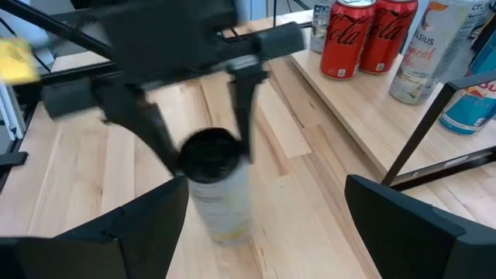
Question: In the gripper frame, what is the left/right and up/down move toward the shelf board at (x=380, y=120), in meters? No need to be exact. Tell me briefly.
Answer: You'd move 0.19 meters to the right and 0.05 meters down.

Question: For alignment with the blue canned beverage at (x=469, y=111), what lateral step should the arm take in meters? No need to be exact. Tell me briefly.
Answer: 0.28 meters to the right, more or less.

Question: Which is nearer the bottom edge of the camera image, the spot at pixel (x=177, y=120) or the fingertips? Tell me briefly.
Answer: The fingertips are closer to the bottom edge than the spot at pixel (x=177, y=120).

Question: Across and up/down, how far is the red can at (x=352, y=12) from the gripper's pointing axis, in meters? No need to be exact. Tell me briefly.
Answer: You'd move 0.14 meters to the right and 0.10 meters up.

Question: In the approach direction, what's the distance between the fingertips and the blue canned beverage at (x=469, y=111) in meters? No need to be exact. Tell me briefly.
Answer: The blue canned beverage at (x=469, y=111): 0.21 meters.

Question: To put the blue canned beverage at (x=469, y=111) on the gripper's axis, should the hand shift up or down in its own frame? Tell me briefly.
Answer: It's down in the gripper's frame.

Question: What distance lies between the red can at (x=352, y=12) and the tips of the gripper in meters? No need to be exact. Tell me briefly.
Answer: Something like 0.34 meters.

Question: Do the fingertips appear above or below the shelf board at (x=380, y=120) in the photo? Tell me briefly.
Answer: The fingertips appear below the shelf board at (x=380, y=120) in the photo.

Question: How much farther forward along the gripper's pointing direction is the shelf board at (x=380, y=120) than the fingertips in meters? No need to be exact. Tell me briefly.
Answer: The shelf board at (x=380, y=120): 0.26 meters.

